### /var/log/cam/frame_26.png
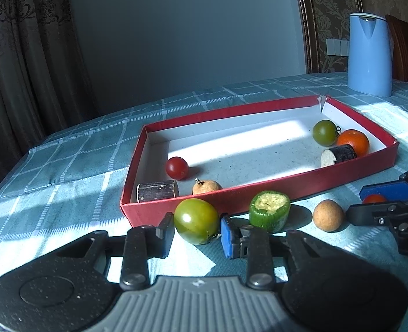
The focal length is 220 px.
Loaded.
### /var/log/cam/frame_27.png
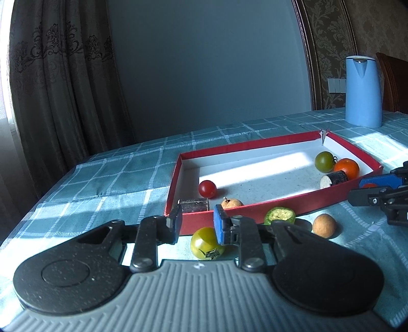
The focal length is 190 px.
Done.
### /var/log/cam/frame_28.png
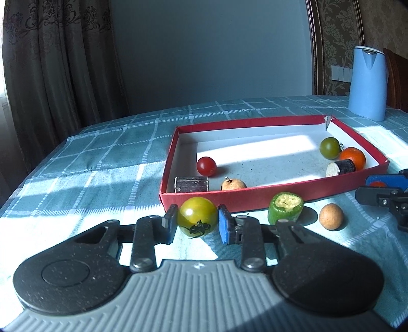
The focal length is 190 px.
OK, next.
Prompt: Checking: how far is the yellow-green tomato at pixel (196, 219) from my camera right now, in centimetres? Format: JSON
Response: {"answer_cm": 13}

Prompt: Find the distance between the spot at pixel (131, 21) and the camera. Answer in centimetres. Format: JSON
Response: {"answer_cm": 93}

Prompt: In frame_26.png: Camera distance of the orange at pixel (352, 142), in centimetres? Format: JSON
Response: {"answer_cm": 20}

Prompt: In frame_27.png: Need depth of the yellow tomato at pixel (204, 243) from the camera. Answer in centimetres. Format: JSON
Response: {"answer_cm": 16}

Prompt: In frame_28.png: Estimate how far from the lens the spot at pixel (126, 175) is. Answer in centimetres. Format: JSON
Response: {"answer_cm": 28}

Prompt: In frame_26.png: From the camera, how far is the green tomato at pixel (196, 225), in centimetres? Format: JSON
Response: {"answer_cm": 14}

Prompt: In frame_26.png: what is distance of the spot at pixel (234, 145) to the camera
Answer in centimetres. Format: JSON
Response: {"answer_cm": 29}

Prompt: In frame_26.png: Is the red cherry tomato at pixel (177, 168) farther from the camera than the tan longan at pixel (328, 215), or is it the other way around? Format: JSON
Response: {"answer": "red cherry tomato"}

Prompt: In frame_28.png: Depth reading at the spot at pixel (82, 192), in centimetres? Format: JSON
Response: {"answer_cm": 25}

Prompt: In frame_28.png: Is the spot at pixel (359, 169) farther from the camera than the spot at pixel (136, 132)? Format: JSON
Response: {"answer": false}

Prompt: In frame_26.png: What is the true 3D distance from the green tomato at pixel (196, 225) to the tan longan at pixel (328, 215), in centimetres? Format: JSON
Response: {"answer_cm": 10}

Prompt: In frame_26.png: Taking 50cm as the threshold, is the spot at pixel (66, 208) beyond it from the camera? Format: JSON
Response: {"answer": false}

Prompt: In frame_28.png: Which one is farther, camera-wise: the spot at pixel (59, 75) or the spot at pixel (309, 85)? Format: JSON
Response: {"answer": "spot at pixel (309, 85)"}

